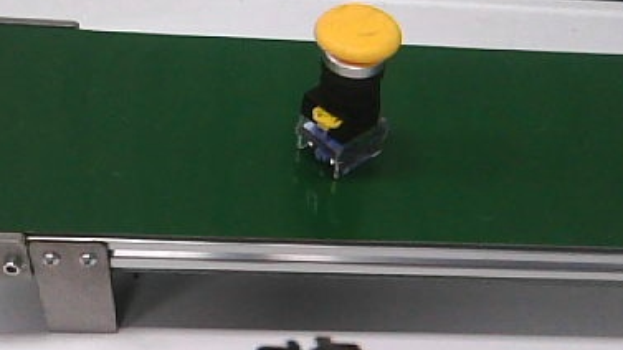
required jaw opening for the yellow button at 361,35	3.7 centimetres
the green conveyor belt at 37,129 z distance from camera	39.4 centimetres
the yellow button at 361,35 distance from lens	35.2 centimetres
